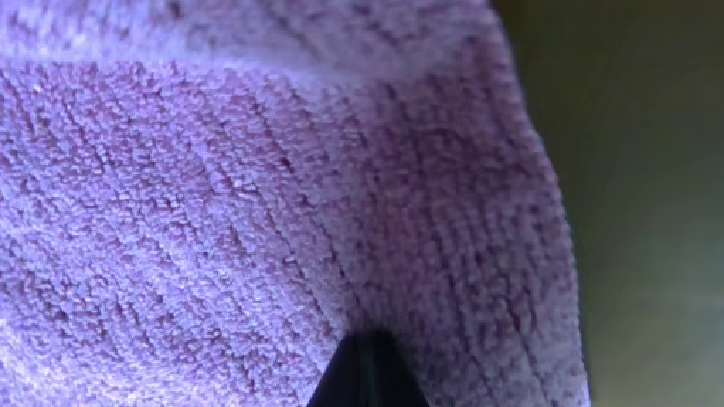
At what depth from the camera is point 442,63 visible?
0.074m

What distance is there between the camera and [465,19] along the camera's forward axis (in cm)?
7.1

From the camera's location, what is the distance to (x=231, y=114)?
0.265 feet

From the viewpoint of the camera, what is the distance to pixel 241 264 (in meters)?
0.091

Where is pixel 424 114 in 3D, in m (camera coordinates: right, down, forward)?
(0.011, -0.015, 0.078)

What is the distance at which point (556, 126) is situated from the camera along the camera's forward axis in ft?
0.251

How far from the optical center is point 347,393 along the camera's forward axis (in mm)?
69

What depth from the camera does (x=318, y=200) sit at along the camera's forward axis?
0.279 feet

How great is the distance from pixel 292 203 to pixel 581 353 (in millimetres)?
65

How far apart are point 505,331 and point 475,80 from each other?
0.159ft

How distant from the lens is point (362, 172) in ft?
0.271

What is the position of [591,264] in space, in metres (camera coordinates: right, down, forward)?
(0.043, 0.011, 0.085)

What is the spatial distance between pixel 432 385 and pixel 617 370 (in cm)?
3.8

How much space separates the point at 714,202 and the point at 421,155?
5.1cm

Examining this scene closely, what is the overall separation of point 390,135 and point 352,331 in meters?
0.040

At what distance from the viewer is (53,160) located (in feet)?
0.284

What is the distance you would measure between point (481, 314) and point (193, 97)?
0.067 m

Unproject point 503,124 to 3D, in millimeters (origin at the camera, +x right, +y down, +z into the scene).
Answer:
(24, -13, 77)

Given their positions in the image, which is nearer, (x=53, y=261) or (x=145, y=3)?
(x=145, y=3)
